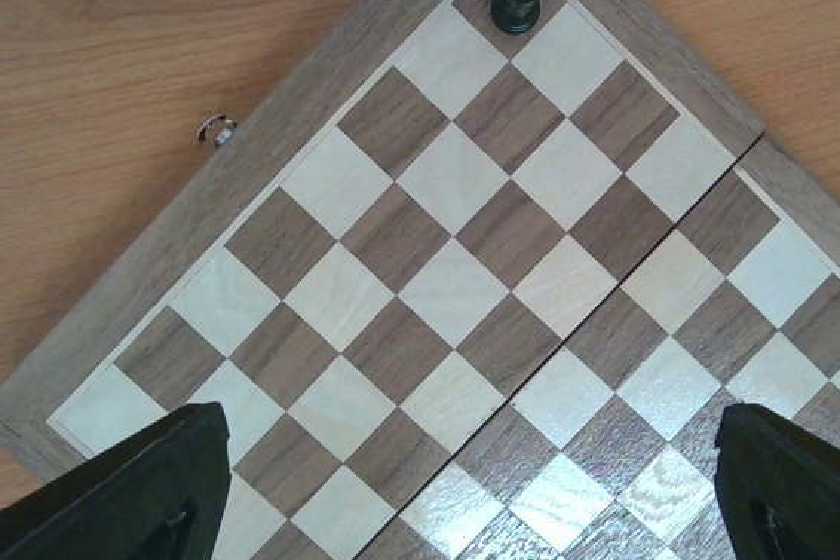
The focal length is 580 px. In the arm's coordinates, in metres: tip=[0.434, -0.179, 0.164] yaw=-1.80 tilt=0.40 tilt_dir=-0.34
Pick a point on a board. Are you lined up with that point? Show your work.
Board: at (477, 282)
Spot straight below the gripper: (457, 309)
Offset right in the picture: about 0.008 m
Offset up in the picture: about 0.010 m
Picture right, in the arm's axes = (cos(yaw), sin(yaw)) = (cos(-1.80), sin(-1.80)) = (-0.227, -0.974)
Picture up, in the arm's axes = (-sin(yaw), cos(yaw)) = (0.974, -0.227)
Move = offset right * picture right + offset up * picture up = 0.008 * (-0.227, -0.974) + 0.010 * (0.974, -0.227) = (0.008, -0.010) m
Target = tip + move = (0.434, -0.179) + (0.008, -0.010) = (0.442, -0.189) m
Distance to move = sqrt(0.008^2 + (-0.010)^2) = 0.013 m
Lined up (within 0.02 m)? 0.013 < 0.02, so yes
